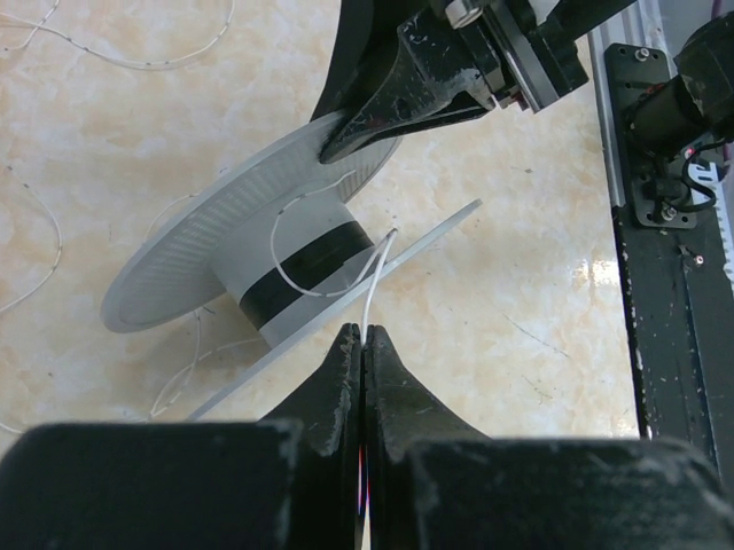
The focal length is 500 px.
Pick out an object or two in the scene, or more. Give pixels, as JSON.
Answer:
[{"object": "whitish cable", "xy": [372, 287]}]

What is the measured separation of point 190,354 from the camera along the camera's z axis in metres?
0.35

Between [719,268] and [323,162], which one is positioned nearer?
[323,162]

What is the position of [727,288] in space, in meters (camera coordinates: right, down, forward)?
(0.347, 0.013, 0.474)

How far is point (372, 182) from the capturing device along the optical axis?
1.363 feet

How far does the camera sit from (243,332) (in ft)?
1.19

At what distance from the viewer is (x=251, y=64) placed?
415 mm

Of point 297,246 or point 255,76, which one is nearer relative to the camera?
point 297,246

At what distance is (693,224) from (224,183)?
0.47 metres

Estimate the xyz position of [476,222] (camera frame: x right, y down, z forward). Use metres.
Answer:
(0.095, -0.046, 0.432)

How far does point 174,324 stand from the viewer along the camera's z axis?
35.3 cm

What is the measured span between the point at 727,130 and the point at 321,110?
1.227ft

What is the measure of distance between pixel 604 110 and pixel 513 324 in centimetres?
25.1

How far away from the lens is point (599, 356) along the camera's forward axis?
0.43 meters

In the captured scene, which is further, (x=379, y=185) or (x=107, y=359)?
(x=379, y=185)

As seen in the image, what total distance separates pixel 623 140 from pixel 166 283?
445mm

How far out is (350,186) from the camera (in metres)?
0.28

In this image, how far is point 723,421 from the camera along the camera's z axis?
1.440ft
